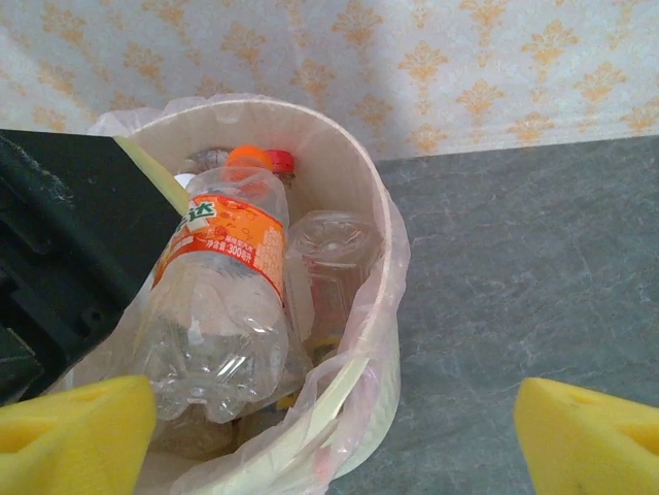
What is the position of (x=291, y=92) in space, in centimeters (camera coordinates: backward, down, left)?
(-54.6, -20.6, 5.7)

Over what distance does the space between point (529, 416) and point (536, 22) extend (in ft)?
1.600

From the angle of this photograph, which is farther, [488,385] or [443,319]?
[443,319]

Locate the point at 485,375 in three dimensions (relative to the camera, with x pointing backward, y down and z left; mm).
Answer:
(-437, 143, -166)

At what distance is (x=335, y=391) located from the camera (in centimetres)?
17.5

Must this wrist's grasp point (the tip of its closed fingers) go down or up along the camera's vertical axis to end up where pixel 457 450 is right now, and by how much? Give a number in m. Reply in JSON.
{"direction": "down", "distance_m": 0.174}

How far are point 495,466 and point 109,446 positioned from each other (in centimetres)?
41.5

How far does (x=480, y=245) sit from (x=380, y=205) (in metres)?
0.347

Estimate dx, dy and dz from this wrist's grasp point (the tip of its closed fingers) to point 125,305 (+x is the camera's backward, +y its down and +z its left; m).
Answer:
(-0.021, -0.018, 0.060)

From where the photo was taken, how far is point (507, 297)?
0.477 metres

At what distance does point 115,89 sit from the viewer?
1.857 feet

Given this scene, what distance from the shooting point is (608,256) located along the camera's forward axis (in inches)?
18.73

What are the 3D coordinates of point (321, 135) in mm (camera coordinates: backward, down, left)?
(-277, -75, 8)

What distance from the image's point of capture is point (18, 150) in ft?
0.365

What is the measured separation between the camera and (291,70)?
51.9 cm

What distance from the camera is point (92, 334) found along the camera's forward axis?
10.8 cm

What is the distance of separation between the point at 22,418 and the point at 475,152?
2.037 feet

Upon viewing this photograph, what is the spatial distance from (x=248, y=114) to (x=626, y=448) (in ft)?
0.958

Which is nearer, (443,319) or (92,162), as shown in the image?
(92,162)

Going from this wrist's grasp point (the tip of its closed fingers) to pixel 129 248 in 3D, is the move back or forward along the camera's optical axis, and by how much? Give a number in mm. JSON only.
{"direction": "forward", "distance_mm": 25}

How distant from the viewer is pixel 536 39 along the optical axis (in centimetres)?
45.7

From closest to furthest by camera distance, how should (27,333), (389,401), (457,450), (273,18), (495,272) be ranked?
(27,333)
(389,401)
(457,450)
(273,18)
(495,272)

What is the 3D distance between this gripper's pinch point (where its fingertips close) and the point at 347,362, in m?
0.084

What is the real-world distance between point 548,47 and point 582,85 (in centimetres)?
7.7

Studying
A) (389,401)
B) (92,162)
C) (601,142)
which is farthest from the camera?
(601,142)

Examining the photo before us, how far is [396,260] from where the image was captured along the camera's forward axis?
0.202 m

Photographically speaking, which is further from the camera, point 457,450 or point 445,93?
point 445,93
